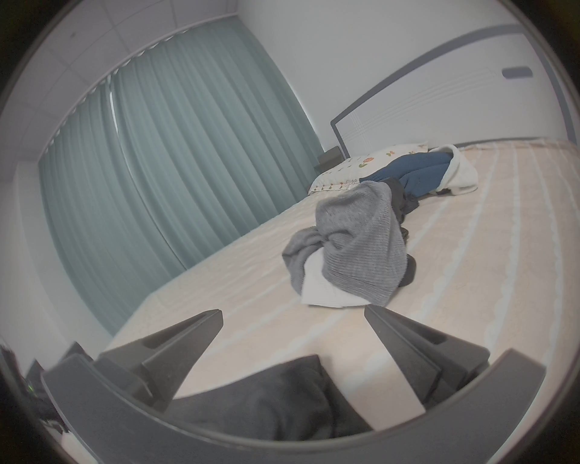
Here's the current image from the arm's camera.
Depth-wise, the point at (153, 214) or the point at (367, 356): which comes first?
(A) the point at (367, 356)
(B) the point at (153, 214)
(A) the point at (367, 356)
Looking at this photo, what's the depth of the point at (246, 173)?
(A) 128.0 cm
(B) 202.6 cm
(A) 128.0 cm
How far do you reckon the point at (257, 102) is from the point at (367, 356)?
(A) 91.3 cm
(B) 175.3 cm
(B) 175.3 cm
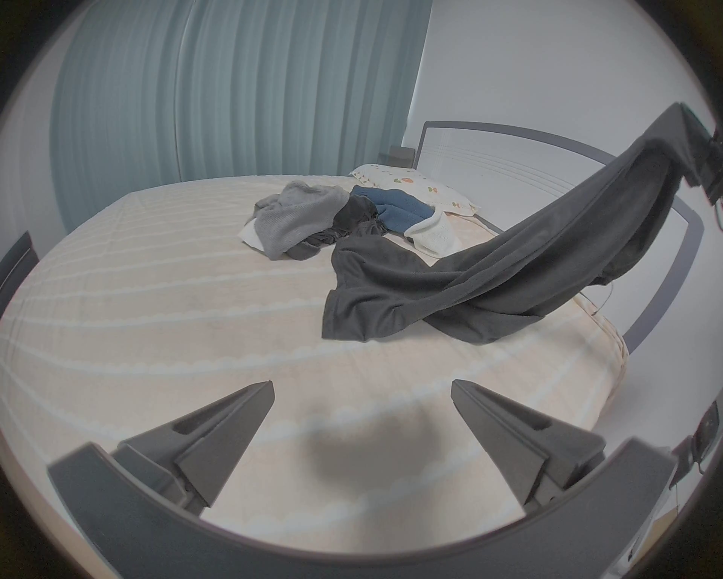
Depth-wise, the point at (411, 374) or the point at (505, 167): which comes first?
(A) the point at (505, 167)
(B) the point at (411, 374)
(B) the point at (411, 374)
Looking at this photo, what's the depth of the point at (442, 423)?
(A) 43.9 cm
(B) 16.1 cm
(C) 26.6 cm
(B) 16.1 cm
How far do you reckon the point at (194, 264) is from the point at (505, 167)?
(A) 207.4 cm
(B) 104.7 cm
(B) 104.7 cm
